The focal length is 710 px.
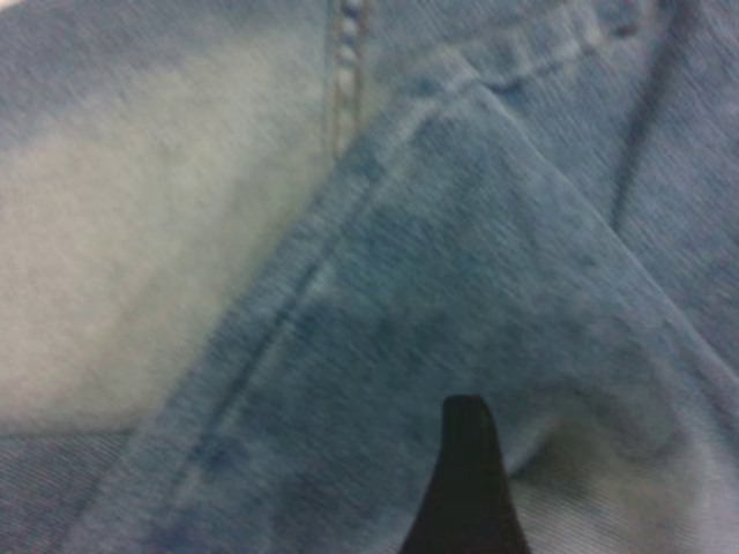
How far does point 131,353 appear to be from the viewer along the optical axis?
5.83 inches

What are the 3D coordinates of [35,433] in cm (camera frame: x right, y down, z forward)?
(-7.0, 3.1, 14.7)

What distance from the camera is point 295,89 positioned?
15.7 cm

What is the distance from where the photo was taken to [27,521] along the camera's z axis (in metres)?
0.146

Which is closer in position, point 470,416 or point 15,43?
point 470,416

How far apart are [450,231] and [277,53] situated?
0.056 metres

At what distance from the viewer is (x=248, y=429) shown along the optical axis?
0.146 metres

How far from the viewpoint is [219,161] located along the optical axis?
0.154m

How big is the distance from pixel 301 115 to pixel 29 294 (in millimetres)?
69

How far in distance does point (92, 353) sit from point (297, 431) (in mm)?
45

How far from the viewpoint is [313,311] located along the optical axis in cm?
14.8

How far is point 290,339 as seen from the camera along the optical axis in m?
0.147

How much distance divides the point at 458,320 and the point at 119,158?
8.1 cm

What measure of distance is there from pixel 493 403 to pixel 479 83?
69mm

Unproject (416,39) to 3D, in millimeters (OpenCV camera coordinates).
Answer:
(9, -55, 159)

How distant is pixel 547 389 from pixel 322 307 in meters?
0.049

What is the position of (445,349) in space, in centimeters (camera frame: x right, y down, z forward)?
(1.4, 1.3, 14.6)

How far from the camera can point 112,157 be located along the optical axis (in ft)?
0.504

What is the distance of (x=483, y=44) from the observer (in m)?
0.157
